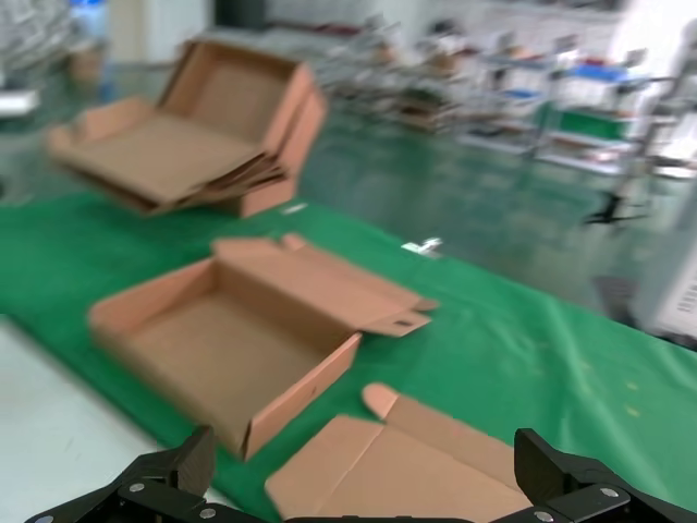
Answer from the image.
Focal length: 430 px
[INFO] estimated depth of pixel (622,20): 4.7 m.
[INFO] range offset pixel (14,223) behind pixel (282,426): 0.3 m.
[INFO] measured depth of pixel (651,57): 4.6 m.
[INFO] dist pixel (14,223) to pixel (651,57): 5.9 m.
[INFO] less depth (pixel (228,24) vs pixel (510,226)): Pixel (510,226).
